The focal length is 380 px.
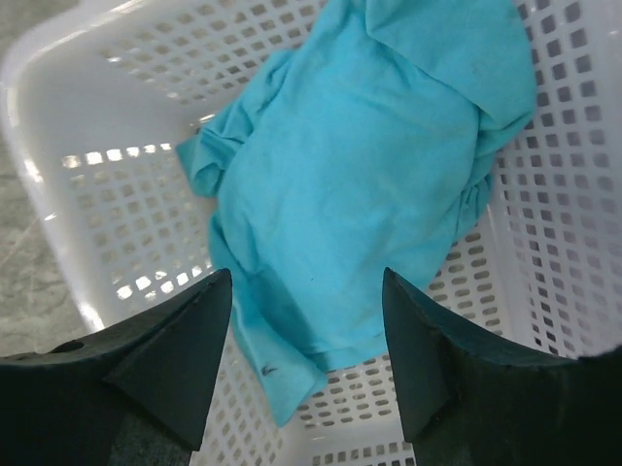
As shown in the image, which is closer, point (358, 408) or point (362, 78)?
point (362, 78)

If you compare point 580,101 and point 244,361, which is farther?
point 244,361

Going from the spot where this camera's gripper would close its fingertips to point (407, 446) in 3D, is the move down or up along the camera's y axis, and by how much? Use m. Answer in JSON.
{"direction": "down", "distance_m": 0.040}

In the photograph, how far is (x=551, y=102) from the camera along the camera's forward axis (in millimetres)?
186

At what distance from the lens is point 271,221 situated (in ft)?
0.814

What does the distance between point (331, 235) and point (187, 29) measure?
134 millimetres

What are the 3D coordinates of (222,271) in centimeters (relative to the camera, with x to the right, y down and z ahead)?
(-3.6, 1.5, 14.2)

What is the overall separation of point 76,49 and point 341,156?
13.7 cm

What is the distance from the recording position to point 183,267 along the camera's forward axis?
24.4 centimetres

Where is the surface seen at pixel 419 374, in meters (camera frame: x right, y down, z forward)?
(0.024, 0.034, 0.092)

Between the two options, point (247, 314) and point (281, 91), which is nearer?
point (281, 91)

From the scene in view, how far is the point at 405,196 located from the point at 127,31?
0.158 meters

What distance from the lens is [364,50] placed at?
0.637ft

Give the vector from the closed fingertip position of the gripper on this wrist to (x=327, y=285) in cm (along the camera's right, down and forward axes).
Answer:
(1.1, 1.8, 10.3)

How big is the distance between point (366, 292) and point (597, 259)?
0.126 metres

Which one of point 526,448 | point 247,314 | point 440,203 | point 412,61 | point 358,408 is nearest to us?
point 526,448

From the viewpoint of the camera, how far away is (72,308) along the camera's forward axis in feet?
1.046

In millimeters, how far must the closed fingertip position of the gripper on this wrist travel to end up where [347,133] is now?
101

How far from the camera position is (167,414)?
3.42 inches

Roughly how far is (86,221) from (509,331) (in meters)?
0.280

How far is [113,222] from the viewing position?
20.4 centimetres

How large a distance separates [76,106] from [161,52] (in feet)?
0.166

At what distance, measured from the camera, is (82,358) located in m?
0.063

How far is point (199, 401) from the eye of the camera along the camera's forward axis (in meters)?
0.110

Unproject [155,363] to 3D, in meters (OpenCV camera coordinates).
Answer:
(-0.035, 0.028, 0.081)

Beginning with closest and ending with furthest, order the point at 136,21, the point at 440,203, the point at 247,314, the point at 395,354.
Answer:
the point at 395,354
the point at 136,21
the point at 440,203
the point at 247,314

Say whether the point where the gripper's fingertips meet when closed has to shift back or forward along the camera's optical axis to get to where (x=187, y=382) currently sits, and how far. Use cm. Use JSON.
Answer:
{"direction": "back", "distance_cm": 4.9}
